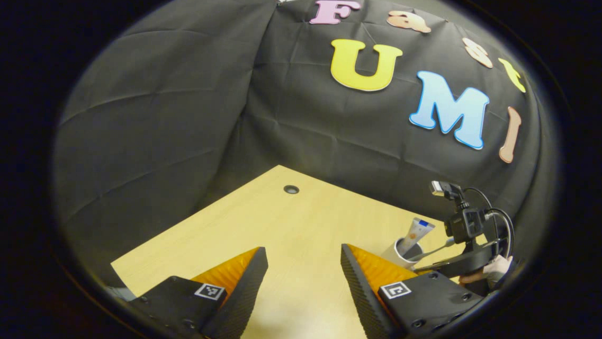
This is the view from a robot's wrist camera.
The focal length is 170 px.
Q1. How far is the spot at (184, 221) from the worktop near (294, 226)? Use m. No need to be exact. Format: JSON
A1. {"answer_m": 0.32}

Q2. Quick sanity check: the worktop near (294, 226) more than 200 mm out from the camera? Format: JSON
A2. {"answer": true}

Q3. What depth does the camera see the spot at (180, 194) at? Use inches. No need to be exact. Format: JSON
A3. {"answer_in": 27}

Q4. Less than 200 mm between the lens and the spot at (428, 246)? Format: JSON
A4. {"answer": false}

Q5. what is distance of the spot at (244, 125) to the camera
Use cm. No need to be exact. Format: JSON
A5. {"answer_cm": 100}

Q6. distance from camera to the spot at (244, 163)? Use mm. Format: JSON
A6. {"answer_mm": 1045}

